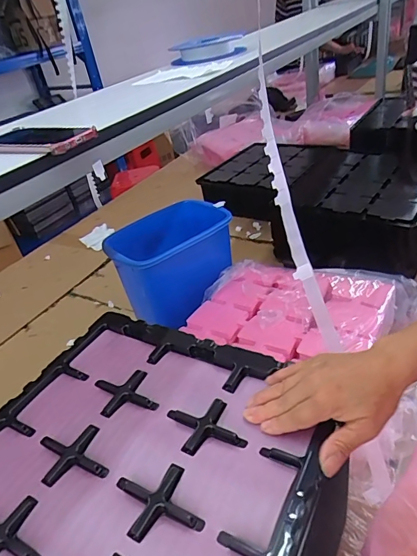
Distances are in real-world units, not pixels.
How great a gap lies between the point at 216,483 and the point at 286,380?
0.115m

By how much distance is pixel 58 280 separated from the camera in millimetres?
1185

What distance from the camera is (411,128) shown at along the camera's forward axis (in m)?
1.115

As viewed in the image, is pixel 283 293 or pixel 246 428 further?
pixel 283 293

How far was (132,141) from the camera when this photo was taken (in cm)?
64.7

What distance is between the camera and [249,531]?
321mm

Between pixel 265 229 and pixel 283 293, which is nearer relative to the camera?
pixel 283 293

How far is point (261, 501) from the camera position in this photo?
1.107 feet

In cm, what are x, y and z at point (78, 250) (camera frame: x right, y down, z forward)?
(-42.1, -9.0, 132.3)

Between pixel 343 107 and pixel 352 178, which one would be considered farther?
pixel 343 107

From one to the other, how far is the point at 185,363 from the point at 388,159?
0.901 meters

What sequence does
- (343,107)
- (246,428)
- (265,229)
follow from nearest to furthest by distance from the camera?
(246,428)
(265,229)
(343,107)

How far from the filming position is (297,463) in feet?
1.165

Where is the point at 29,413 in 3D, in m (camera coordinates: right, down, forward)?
(-0.199, 0.150, 0.452)

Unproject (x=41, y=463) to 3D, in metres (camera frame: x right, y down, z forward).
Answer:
(-0.163, 0.181, 0.399)

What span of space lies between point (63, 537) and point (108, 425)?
10.5 cm

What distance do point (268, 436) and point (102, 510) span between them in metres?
0.160

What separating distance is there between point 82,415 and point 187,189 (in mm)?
1406

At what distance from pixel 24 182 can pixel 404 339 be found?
18.09 inches

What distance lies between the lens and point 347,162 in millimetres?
1140

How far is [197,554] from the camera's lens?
31.2 centimetres

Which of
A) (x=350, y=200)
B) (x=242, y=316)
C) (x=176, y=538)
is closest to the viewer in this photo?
(x=176, y=538)

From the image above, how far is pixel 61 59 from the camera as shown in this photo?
2.469m
